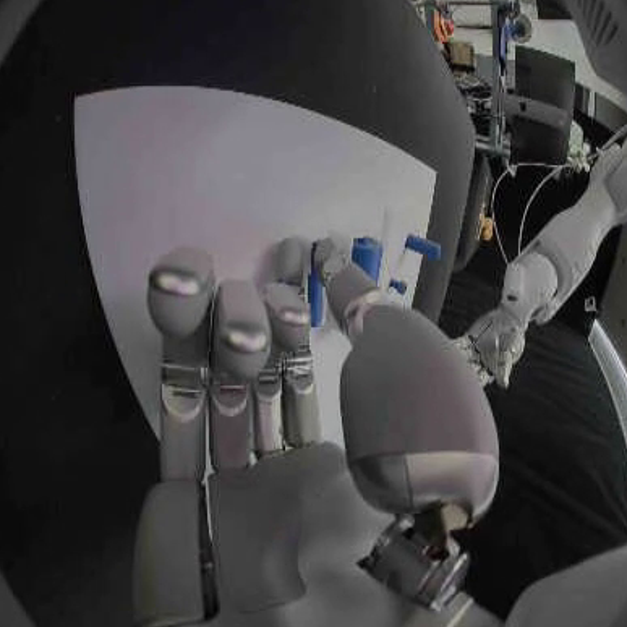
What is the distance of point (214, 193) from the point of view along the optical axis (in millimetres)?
93

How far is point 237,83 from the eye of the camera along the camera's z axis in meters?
0.08

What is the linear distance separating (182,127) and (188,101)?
1.0cm

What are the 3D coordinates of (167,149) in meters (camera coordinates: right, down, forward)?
(-0.063, -0.056, 0.071)

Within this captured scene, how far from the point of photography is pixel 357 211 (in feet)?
0.56

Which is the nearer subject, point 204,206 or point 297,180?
point 204,206

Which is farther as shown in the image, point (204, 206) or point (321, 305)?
point (321, 305)

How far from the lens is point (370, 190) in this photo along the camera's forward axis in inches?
6.84

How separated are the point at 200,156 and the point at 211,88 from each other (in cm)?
2.7

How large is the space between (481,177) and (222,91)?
1.52 metres

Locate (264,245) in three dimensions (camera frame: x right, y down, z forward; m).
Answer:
(-0.028, -0.032, 0.123)

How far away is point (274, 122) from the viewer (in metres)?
0.10

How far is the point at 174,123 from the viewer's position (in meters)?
0.07

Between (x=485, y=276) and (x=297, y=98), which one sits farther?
(x=485, y=276)

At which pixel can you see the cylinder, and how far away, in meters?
[368,253], 0.150 meters

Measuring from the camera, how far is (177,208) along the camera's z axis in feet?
0.27

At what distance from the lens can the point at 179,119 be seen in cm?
7.0

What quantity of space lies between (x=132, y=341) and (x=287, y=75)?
5.49 inches
